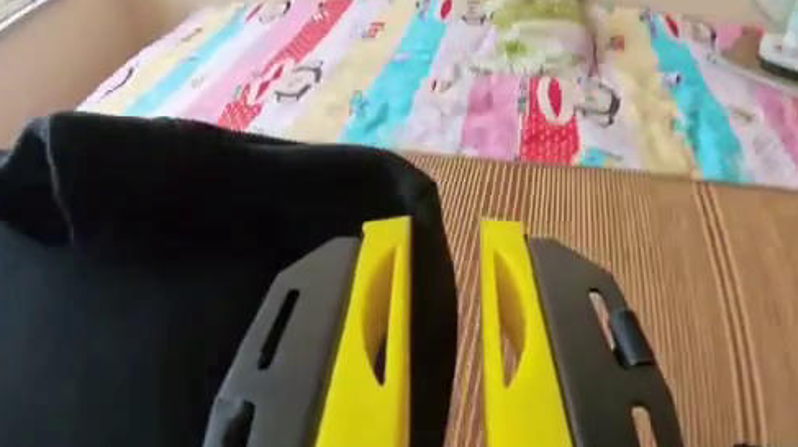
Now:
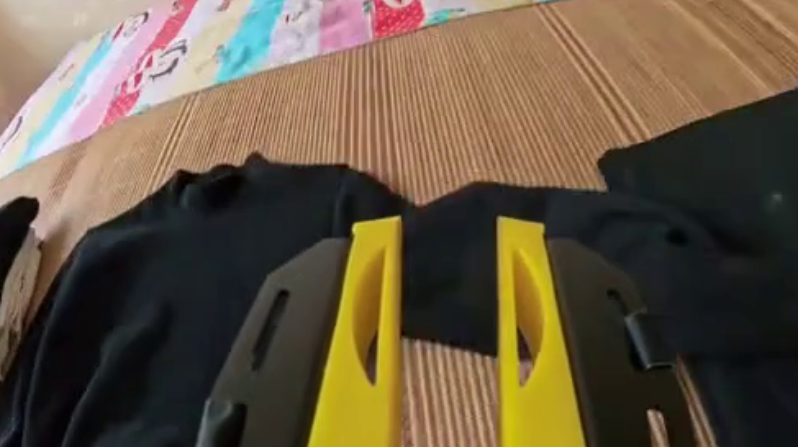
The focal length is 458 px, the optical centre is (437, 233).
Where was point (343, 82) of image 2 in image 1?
[479, 203]
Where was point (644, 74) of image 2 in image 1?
[778, 323]
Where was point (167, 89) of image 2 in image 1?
[291, 120]
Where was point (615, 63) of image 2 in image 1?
[755, 297]
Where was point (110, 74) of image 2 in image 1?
[235, 64]
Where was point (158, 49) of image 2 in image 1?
[291, 59]
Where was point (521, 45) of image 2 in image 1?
[671, 236]
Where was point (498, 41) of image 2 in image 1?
[650, 222]
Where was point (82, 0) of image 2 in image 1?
out of view
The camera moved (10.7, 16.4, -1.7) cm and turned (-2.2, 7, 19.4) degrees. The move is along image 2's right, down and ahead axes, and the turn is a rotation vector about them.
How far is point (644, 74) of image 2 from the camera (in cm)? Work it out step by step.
Match in image 1: (778, 323)
Lens distortion: too large to triangulate
Depth by eye ≈ 54.7 cm
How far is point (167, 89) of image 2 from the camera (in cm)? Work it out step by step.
Match in image 1: (291, 120)
Lens distortion: too large to triangulate
Depth by eye ≈ 80.9 cm
